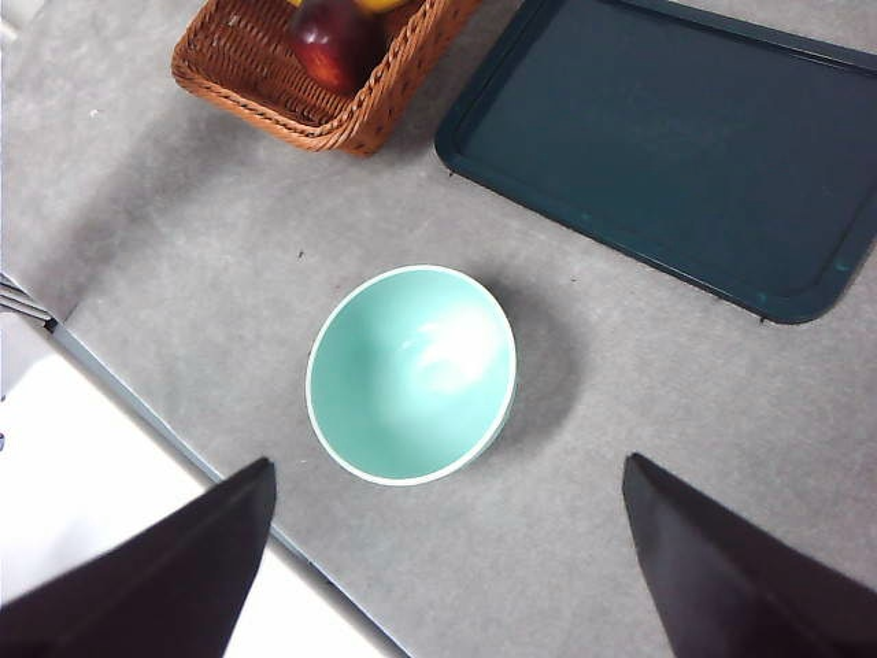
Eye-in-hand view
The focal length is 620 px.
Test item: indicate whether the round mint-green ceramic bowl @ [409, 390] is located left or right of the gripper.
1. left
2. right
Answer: 1
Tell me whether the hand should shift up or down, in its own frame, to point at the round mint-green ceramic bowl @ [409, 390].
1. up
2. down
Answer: 2
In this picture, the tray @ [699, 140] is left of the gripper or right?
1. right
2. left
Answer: 1
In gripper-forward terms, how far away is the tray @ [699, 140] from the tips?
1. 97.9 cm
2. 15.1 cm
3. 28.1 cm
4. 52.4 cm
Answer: 3
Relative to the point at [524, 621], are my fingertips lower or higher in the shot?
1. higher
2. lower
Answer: 1
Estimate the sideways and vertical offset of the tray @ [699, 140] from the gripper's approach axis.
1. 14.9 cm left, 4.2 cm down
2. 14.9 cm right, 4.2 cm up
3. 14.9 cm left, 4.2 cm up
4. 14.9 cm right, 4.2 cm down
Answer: 2
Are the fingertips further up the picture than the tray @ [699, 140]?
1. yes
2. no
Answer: 2
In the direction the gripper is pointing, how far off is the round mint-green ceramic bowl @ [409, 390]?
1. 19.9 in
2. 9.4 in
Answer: 2
